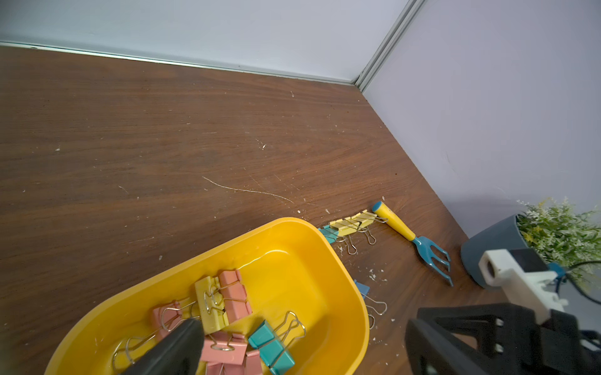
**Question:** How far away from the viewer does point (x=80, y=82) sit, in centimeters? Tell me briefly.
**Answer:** Point (x=80, y=82) sits 29.3 cm from the camera.

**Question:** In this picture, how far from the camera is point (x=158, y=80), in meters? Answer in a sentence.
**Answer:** Seen from the camera, point (x=158, y=80) lies at a depth of 0.351 m.

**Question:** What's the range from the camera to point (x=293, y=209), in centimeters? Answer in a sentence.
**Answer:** Relative to the camera, point (x=293, y=209) sits at a depth of 34.7 cm.

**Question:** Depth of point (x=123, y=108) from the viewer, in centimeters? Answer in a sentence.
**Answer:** From the viewpoint of this photo, point (x=123, y=108) is 30.2 cm away.

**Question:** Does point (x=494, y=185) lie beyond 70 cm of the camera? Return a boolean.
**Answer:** False

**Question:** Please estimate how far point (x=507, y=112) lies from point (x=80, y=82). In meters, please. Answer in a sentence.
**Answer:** The vector from point (x=507, y=112) to point (x=80, y=82) has a length of 0.785 m.

